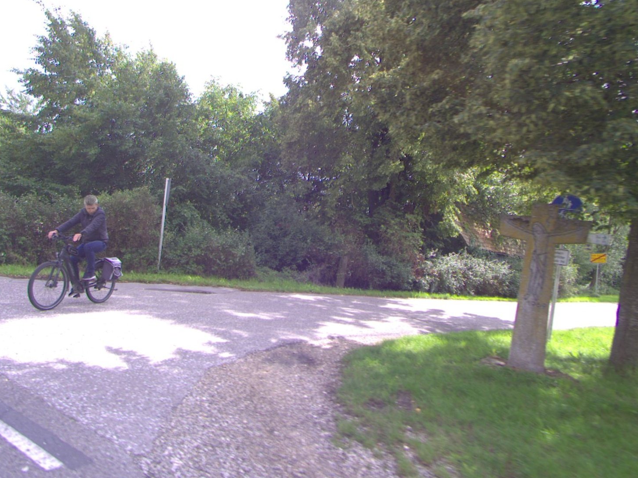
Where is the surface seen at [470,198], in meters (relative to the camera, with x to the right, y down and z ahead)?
(8.13, -2.09, 23.86)

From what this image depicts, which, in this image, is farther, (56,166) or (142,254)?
(56,166)

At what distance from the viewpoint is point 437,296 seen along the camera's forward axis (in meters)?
16.8

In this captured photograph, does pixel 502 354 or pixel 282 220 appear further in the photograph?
pixel 282 220

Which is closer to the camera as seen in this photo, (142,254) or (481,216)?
(142,254)

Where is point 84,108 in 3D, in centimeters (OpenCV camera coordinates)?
(-740, -396, 1316)

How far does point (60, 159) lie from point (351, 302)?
9.61m

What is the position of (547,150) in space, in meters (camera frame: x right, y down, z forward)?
(2.12, -0.79, 4.18)

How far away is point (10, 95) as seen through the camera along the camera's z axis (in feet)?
75.7

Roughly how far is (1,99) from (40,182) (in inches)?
527

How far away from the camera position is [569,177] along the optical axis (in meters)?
4.02

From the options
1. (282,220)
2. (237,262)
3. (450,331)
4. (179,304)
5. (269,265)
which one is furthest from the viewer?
(282,220)

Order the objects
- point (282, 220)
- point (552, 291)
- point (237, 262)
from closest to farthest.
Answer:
point (552, 291), point (237, 262), point (282, 220)

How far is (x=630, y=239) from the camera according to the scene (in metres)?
7.45

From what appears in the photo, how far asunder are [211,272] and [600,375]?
33.0 ft

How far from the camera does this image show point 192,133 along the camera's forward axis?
15632 millimetres

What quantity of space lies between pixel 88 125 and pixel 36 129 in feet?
10.6

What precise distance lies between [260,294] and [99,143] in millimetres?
7559

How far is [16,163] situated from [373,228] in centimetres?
1548

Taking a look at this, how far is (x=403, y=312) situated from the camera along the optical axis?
11.8 metres

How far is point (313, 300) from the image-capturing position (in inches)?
454

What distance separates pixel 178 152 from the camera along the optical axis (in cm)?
1415

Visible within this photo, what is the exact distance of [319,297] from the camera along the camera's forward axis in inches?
480
